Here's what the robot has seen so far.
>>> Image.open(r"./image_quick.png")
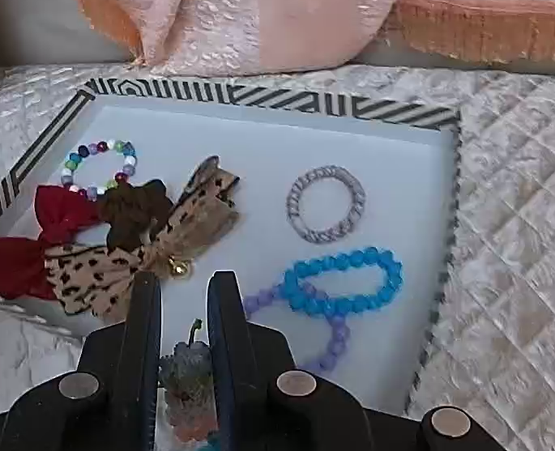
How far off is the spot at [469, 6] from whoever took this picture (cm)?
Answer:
35.2 centimetres
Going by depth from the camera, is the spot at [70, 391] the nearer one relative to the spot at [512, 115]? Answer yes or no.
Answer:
Yes
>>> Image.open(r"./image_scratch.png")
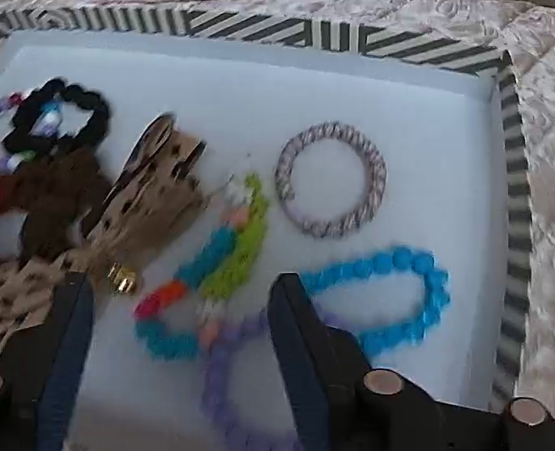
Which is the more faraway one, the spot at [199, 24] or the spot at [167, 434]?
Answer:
The spot at [199, 24]
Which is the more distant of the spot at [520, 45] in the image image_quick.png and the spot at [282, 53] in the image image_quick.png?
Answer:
The spot at [282, 53] in the image image_quick.png
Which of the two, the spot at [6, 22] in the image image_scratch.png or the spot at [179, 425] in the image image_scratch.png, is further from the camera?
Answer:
The spot at [6, 22] in the image image_scratch.png
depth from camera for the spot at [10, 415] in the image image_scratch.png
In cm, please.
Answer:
7.0 centimetres
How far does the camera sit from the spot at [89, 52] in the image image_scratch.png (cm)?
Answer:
30.0 centimetres
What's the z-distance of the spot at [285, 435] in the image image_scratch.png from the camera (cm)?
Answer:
18.4 centimetres
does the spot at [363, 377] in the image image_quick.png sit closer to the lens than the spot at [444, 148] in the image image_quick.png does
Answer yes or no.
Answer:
Yes
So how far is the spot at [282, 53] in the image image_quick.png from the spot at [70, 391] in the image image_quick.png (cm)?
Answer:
40.1 centimetres
